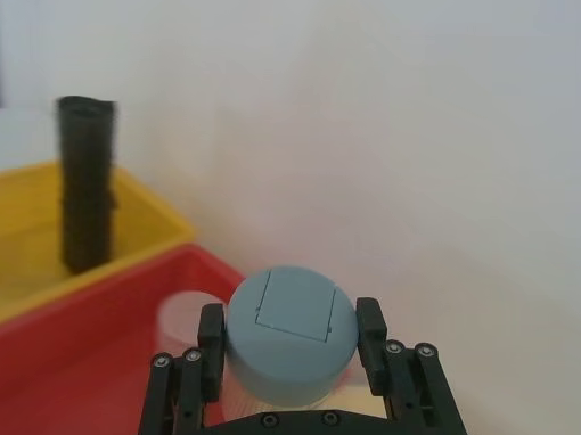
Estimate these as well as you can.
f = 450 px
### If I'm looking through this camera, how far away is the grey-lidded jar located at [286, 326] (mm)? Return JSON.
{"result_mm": 164}

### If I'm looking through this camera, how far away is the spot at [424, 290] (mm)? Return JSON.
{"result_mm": 332}

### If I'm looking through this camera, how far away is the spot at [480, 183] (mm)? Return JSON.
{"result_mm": 282}

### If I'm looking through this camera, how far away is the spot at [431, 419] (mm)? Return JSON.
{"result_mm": 131}

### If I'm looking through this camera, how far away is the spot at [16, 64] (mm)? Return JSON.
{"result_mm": 694}

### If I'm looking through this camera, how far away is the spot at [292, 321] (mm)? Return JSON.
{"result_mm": 166}

